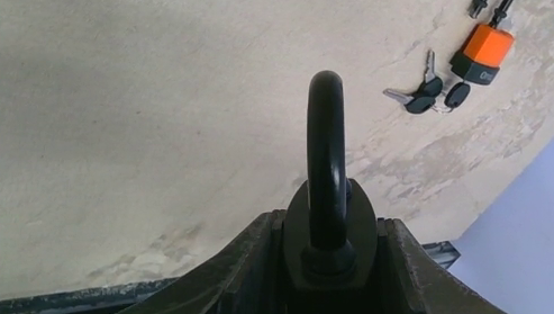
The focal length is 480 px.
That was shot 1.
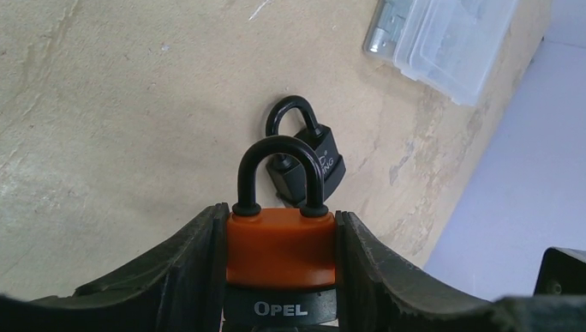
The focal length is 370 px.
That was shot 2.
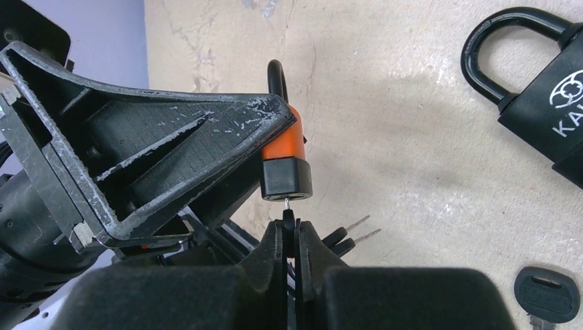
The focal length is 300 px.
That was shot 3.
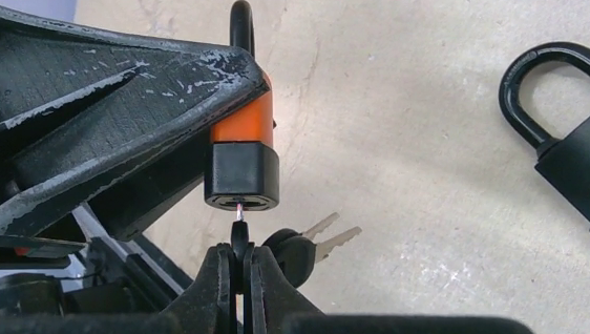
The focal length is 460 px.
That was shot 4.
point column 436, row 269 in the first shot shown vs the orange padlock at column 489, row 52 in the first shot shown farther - The orange padlock at column 489, row 52 in the first shot shown
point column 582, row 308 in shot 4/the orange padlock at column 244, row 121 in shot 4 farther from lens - Point column 582, row 308 in shot 4
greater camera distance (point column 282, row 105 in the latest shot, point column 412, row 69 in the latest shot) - Point column 282, row 105 in the latest shot
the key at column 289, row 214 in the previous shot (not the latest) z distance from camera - 13.6 centimetres
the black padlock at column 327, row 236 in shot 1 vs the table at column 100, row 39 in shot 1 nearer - The black padlock
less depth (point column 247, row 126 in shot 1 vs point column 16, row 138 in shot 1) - Point column 16, row 138 in shot 1
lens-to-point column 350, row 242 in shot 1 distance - 11.0 centimetres
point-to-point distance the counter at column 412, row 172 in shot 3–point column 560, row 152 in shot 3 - 8.3 centimetres
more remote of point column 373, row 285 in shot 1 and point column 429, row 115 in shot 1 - Point column 429, row 115 in shot 1
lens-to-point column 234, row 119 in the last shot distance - 13.2 centimetres
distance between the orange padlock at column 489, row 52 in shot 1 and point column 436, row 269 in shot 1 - 29.9 centimetres
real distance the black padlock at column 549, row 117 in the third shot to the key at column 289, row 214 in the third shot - 12.1 centimetres
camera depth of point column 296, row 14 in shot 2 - 22.9 centimetres
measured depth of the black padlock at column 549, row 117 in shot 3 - 12.7 centimetres
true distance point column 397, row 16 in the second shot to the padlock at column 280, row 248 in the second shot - 21.1 centimetres
